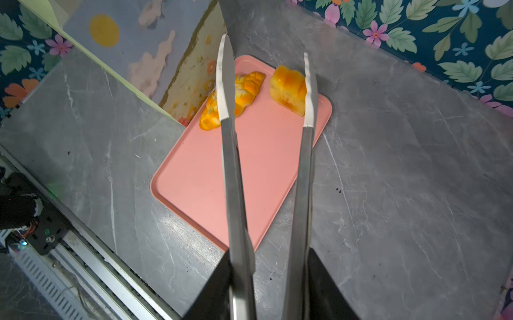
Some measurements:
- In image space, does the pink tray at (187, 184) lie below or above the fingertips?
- Above.
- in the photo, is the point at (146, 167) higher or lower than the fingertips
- Higher.
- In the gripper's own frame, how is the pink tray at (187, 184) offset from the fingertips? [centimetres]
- Left: 17.5 centimetres / down: 14.7 centimetres / forward: 26.7 centimetres.
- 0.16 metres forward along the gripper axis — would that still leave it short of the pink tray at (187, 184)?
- Yep.
